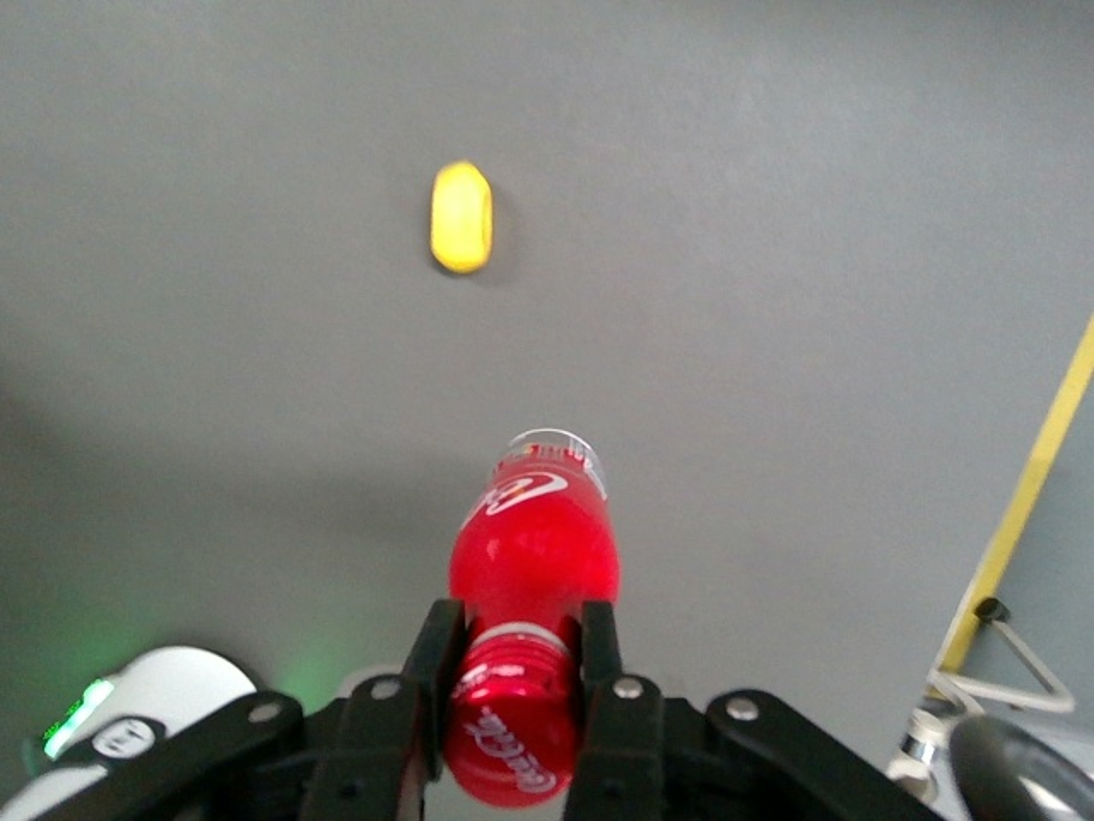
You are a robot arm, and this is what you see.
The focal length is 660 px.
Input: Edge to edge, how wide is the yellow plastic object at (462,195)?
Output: About 0.046 metres across.
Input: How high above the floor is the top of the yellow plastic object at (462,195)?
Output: It reaches 0.048 metres.
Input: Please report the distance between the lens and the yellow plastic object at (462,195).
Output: 0.501 metres or so.
